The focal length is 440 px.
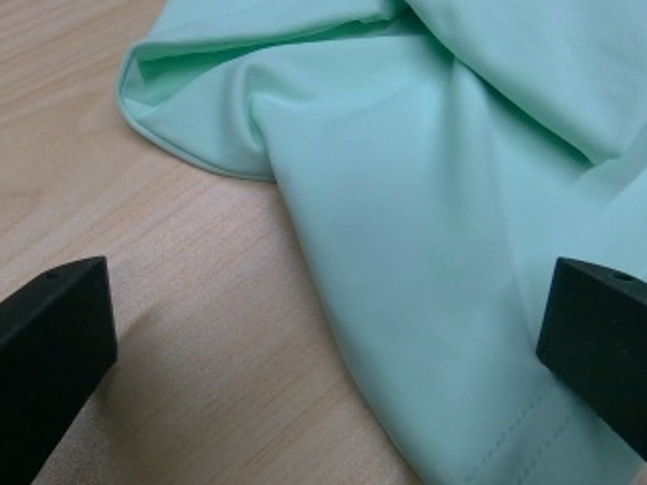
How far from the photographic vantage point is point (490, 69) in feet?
0.371

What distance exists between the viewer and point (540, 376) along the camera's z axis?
90 millimetres

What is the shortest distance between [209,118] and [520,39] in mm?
81

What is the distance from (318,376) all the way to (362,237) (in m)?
0.032

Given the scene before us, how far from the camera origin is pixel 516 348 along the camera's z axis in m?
0.091

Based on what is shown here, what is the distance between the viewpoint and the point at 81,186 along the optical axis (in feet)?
0.365

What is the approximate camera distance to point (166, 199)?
0.112 m

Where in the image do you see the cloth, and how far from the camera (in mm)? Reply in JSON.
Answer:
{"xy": [423, 203], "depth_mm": 102}

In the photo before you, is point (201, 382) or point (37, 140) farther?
point (37, 140)

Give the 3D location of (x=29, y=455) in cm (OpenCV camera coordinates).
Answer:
(-3.9, 2.8, 5.5)

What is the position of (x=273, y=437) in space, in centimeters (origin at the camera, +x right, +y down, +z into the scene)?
(-1.0, 4.0, 8.9)

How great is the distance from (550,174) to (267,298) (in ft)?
0.245

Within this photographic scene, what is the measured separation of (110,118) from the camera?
12.2 centimetres

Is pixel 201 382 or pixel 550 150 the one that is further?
pixel 550 150

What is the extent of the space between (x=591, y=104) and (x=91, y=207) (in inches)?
5.03

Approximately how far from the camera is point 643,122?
0.380 feet

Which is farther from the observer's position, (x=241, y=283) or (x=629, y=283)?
(x=241, y=283)

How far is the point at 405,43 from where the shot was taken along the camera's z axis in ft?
0.410
